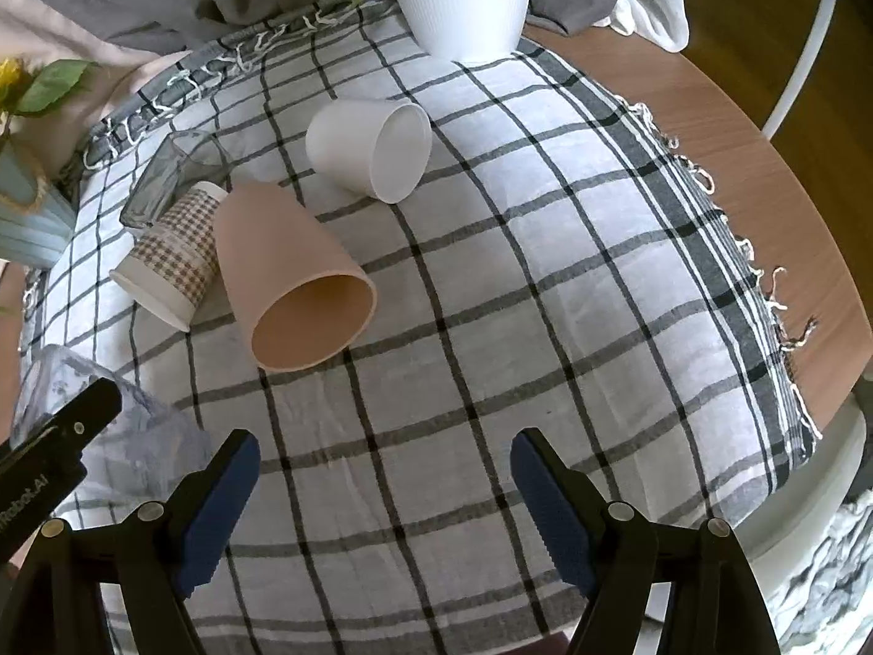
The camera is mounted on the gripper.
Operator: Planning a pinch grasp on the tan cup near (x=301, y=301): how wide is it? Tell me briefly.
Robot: Just about 2.6 inches.
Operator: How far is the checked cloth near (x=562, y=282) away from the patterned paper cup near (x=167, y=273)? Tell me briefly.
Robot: Roughly 9.7 inches in a straight line.
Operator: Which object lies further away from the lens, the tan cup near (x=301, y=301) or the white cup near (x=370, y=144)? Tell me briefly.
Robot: Looks like the tan cup.
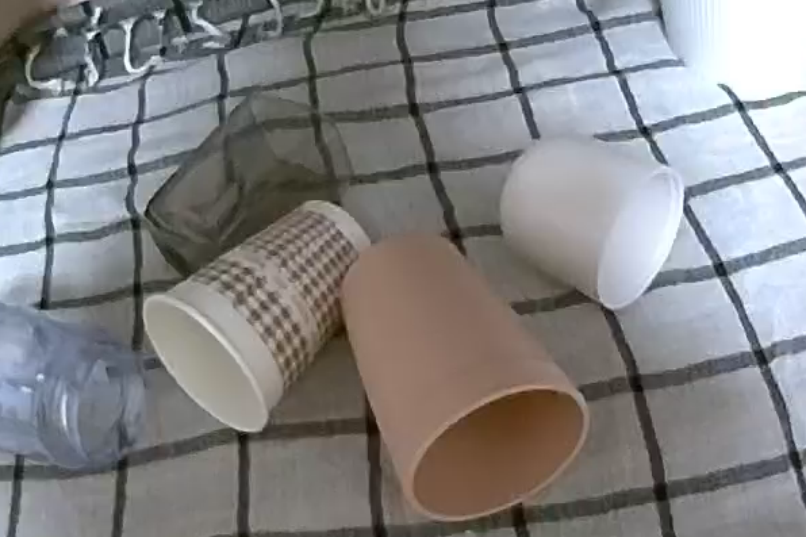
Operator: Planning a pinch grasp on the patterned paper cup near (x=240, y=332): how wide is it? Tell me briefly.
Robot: Just about 2.3 inches.
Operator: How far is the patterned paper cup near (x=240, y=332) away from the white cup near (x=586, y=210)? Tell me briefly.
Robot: Roughly 6.0 inches in a straight line.
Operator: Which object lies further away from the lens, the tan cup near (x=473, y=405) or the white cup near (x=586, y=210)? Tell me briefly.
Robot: Looks like the white cup.
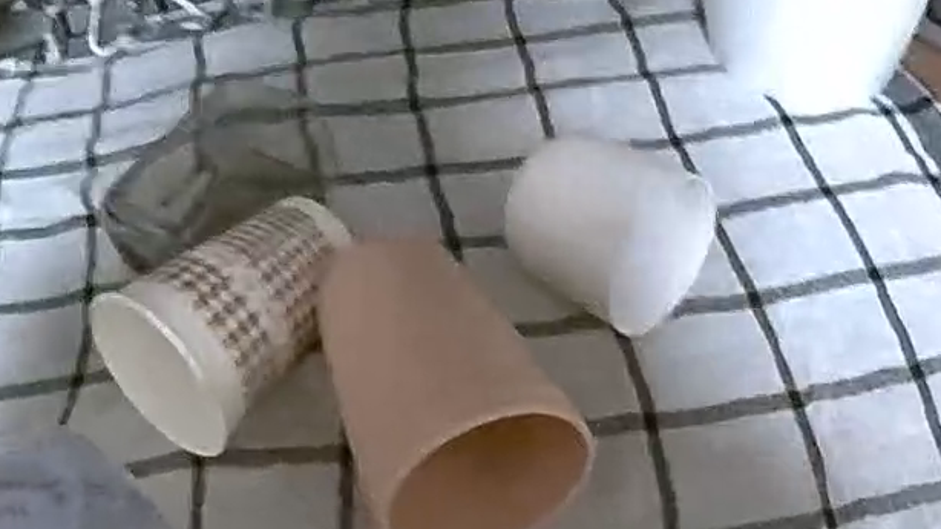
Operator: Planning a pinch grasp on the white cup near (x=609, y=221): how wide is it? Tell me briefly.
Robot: Just about 3.3 inches.
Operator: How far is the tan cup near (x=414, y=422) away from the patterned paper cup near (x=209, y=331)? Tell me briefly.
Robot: Roughly 3.4 inches in a straight line.
